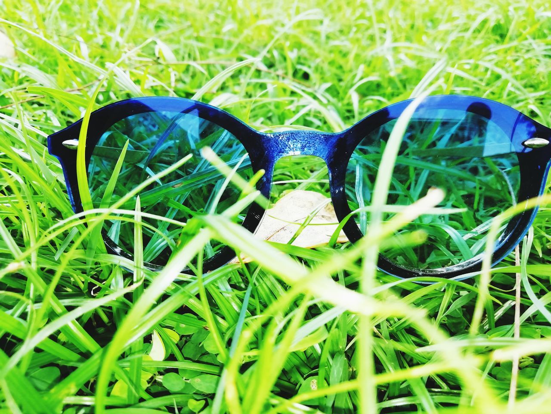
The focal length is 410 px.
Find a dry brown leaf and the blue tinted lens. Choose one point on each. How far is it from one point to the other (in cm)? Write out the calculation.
Dry brown leaf: pixel (295, 217), depth ≈ 11.8 cm
Blue tinted lens: pixel (447, 168), depth ≈ 12.6 cm
Gap in the image plane ≈ 4.9 cm
Depth gap = 12.6 - 11.8 = 0.8 cm
Distance = √(gap in the image plane² + depth gap²) = √(4.9² + 0.8²) = 5.0 cm
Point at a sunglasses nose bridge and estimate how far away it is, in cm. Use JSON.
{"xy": [299, 143], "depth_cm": 11.9}
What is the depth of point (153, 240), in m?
0.108
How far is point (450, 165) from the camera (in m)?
0.126
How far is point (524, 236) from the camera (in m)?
0.106
